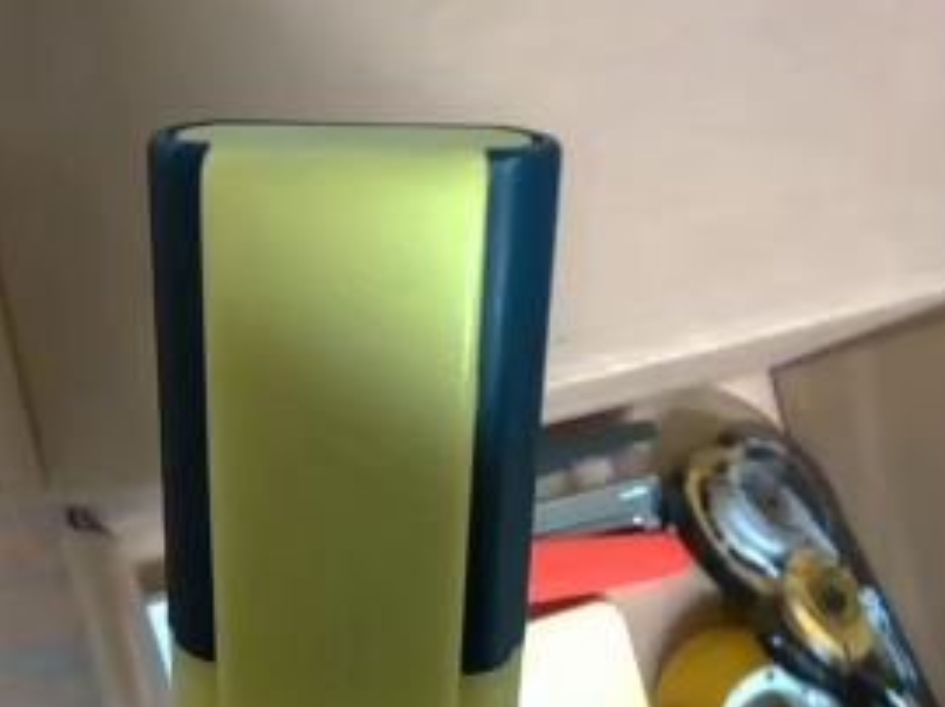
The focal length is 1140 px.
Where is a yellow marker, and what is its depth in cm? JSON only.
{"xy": [351, 236], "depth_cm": 6.4}
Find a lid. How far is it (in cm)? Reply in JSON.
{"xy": [740, 12], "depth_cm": 20.1}
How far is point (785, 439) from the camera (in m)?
0.29
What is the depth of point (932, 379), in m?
0.25
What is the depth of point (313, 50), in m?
0.18
